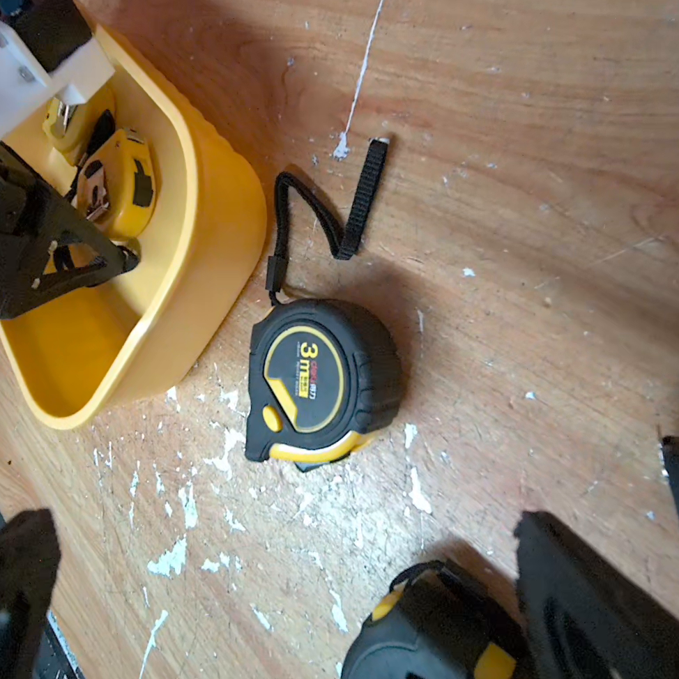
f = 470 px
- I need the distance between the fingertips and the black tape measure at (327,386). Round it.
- 0.08 metres
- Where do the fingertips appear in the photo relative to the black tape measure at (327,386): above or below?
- below
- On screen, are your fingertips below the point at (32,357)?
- yes
